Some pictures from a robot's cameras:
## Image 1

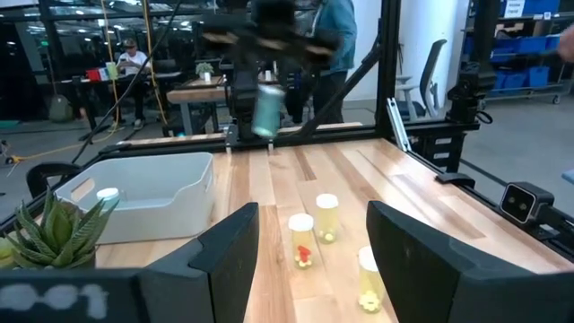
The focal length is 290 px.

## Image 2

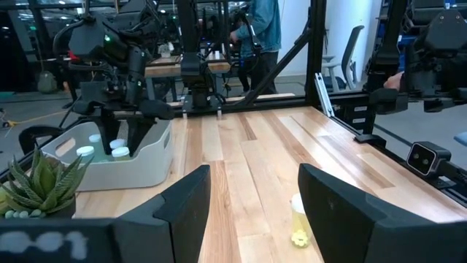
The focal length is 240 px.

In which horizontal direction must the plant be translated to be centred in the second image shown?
Right
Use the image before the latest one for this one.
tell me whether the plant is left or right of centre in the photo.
Left
